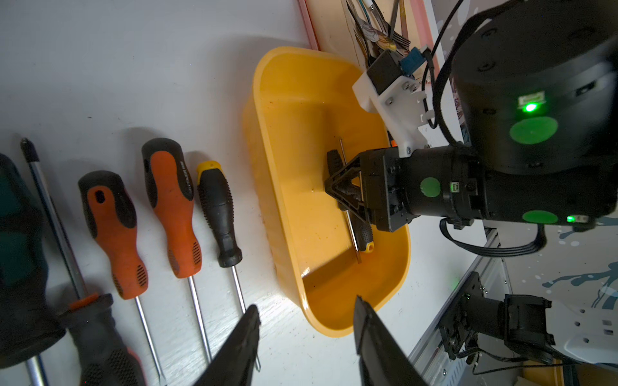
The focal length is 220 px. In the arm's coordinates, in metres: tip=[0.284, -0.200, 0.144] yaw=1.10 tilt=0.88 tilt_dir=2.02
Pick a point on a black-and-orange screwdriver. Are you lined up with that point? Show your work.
Black-and-orange screwdriver: at (168, 179)
Where the gripper would land, going straight down: (224, 271)
Offset right in the image ~ -0.052 m
Offset up in the image ~ 0.068 m
Image right, in the arm's axes = (cos(yaw), sin(yaw)) = (cos(1.10), sin(1.10)) = (0.454, 0.891)
Image up, in the arm's axes = (-sin(yaw), cos(yaw)) = (-0.891, 0.454)
Move = offset right * image right + offset up * image up = -0.052 * (0.454, 0.891) + 0.068 * (-0.891, 0.454) = (-0.084, -0.015) m
New position = tip + move = (0.284, -0.200) + (-0.084, -0.015) = (0.200, -0.215) m
Distance to move = sqrt((-0.084)**2 + (-0.015)**2) = 0.085 m
Lined up (within 0.02 m)? 0.085 >= 0.02, so no
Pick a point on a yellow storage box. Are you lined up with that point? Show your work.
Yellow storage box: at (303, 110)
Where the gripper would land, going straight down: (224, 271)
Offset right in the image ~ 0.081 m
Offset up in the image ~ 0.172 m
Image right, in the arm's axes = (cos(yaw), sin(yaw)) = (cos(1.10), sin(1.10)) = (0.454, 0.891)
Image up, in the arm's axes = (-sin(yaw), cos(yaw)) = (-0.891, 0.454)
Move = offset right * image right + offset up * image up = 0.081 * (0.454, 0.891) + 0.172 * (-0.891, 0.454) = (-0.116, 0.150) m
New position = tip + move = (0.284, -0.200) + (-0.116, 0.150) = (0.168, -0.050) m
Distance to move = sqrt((-0.116)**2 + 0.150**2) = 0.190 m
Lined up (within 0.02 m)? 0.190 >= 0.02, so no
